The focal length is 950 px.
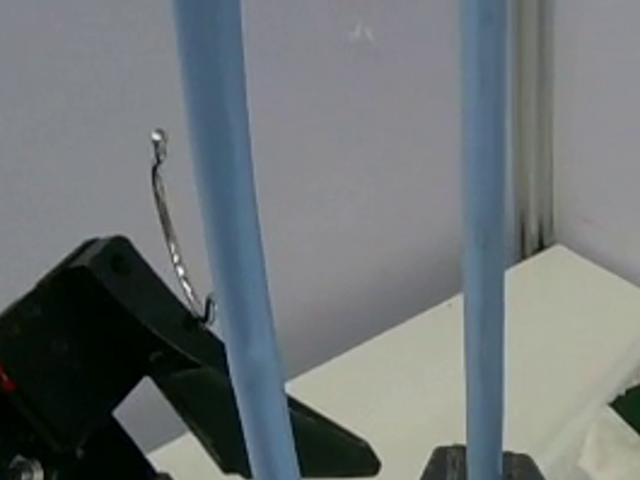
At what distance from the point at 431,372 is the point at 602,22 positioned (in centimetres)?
35.4

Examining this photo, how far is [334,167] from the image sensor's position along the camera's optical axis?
87.2cm

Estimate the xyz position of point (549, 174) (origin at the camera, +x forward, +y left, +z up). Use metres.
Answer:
(0.990, -0.242, 0.070)

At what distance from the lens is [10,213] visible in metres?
0.734

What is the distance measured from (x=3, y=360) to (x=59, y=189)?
1.442ft

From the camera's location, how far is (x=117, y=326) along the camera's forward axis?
34.6 cm

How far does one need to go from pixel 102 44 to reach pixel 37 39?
0.145ft

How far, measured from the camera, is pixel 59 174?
74.1 centimetres

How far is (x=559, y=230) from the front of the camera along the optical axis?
3.341ft

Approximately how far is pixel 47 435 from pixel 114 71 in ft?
1.471

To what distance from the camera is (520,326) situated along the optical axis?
89.8 centimetres

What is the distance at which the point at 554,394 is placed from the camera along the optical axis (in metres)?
0.807

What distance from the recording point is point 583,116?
918mm

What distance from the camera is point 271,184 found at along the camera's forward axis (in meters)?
0.844

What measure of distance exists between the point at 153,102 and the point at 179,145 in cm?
4.3

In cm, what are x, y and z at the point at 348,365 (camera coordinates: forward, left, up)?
(88.3, -2.8, -11.7)

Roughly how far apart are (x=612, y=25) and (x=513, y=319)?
11.34 inches

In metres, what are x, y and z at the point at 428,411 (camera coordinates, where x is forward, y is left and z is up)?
(0.813, -0.094, -0.149)
